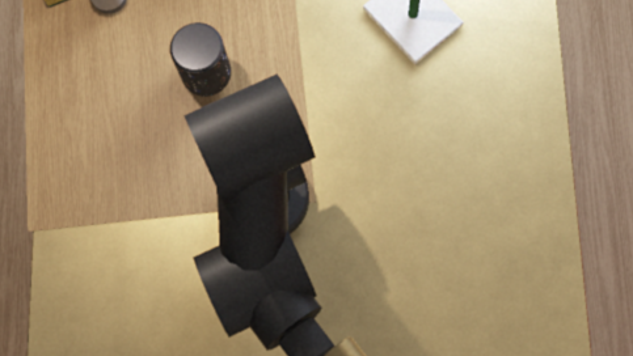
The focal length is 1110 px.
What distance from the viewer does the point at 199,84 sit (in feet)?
5.075

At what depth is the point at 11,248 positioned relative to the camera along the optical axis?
7.830ft

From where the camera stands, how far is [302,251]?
1545 millimetres

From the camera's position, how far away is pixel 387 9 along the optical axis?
1611mm

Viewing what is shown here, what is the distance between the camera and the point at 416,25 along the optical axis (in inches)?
63.15

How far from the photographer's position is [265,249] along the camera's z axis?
1133 millimetres

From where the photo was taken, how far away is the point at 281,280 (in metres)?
1.143

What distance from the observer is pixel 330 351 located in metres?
1.139

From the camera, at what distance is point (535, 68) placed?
1.599 m

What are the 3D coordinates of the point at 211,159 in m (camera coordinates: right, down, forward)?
(-0.100, -0.018, 1.062)
